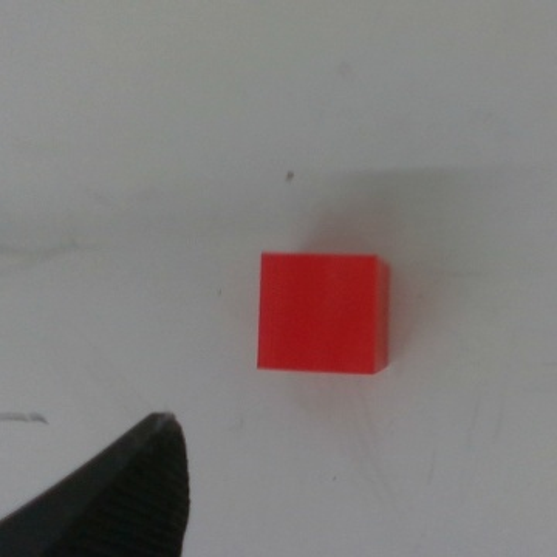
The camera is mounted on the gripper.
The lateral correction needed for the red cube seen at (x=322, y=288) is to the left.
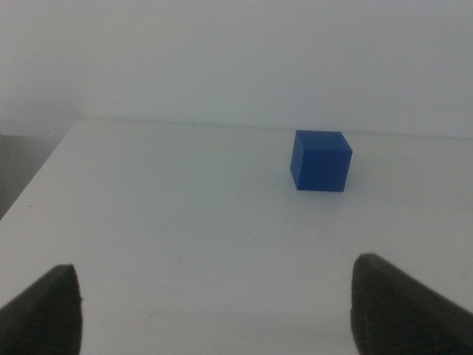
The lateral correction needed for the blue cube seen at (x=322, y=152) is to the right.
